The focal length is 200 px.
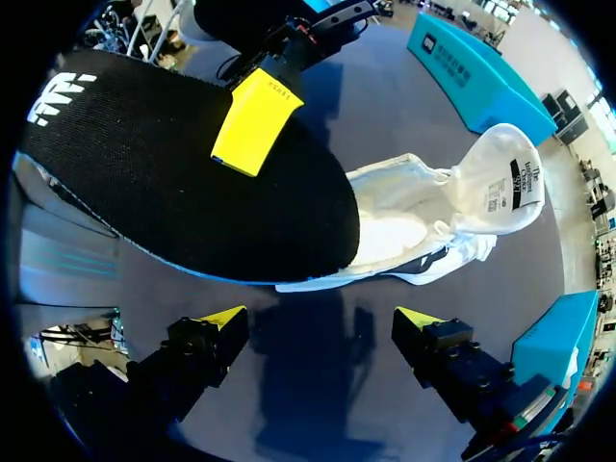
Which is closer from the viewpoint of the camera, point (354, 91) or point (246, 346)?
point (246, 346)

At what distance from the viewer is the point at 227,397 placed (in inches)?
6.82

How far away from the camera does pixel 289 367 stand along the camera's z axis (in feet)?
0.620

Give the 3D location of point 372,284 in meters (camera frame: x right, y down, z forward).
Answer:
(0.055, 0.052, 0.213)

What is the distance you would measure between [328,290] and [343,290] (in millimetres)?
15

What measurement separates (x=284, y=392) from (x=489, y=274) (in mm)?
318

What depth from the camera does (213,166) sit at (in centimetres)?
6.2

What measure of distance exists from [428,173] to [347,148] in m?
0.153

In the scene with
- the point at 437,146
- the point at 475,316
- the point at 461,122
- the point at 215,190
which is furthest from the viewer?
the point at 461,122

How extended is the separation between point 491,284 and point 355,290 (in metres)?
0.216

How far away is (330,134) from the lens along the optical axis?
25.5 cm

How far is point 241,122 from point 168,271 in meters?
0.237

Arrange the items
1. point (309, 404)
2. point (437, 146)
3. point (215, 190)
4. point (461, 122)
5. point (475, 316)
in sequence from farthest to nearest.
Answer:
point (461, 122)
point (437, 146)
point (475, 316)
point (309, 404)
point (215, 190)

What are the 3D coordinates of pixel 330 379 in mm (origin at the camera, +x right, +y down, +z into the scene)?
(10, 161, 187)

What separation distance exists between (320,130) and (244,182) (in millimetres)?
225

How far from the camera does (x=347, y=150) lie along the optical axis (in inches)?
9.81

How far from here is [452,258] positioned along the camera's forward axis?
6.80 inches

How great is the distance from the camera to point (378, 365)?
192mm

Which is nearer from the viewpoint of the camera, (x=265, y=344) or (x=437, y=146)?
(x=265, y=344)

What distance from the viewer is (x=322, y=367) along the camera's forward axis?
0.625 ft

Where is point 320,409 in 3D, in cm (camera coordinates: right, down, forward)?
(-0.1, 20.6, 17.7)

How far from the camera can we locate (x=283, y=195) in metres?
0.084

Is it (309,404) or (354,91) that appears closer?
(309,404)
